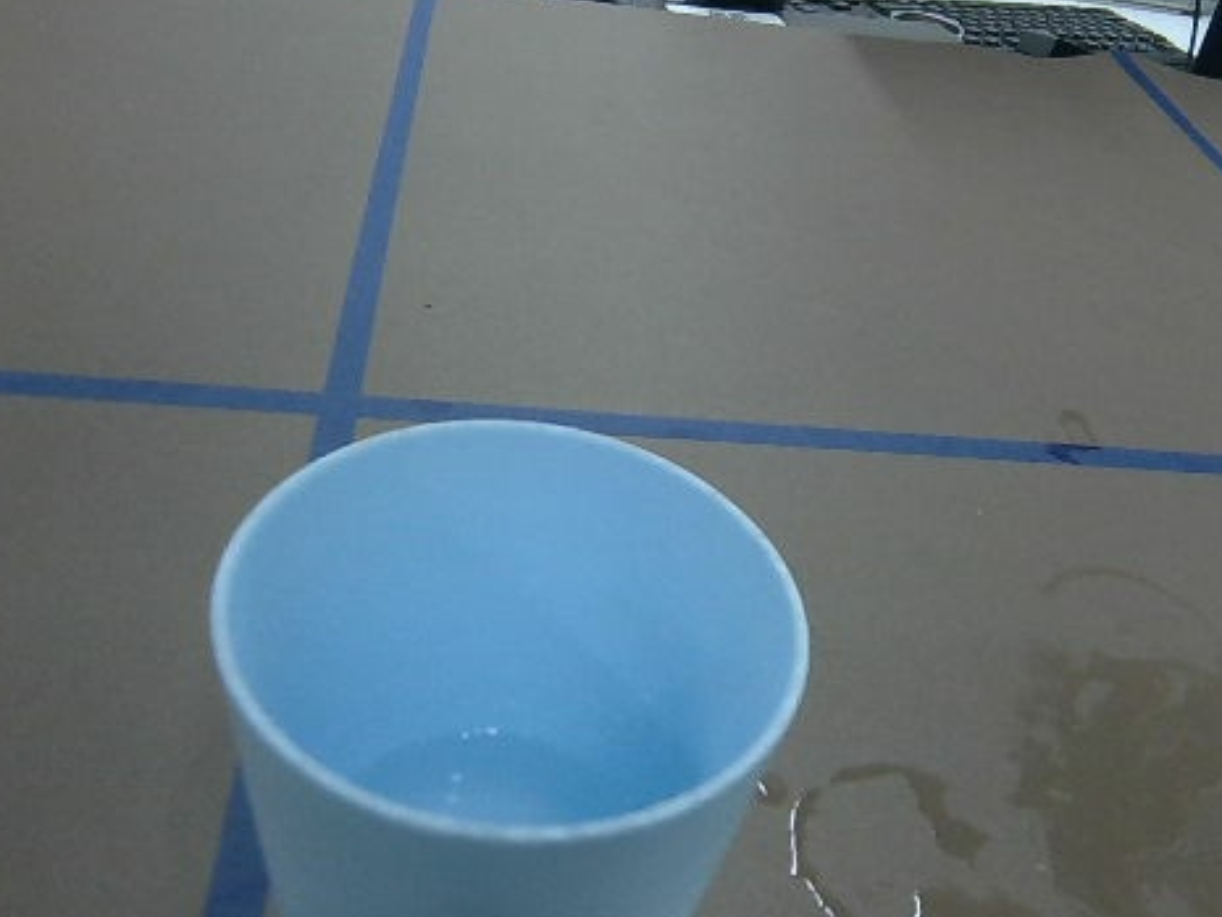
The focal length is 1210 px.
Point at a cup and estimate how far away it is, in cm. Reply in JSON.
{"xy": [511, 647], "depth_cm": 20.7}
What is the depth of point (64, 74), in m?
0.485
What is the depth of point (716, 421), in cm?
35.2
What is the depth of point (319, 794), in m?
0.131
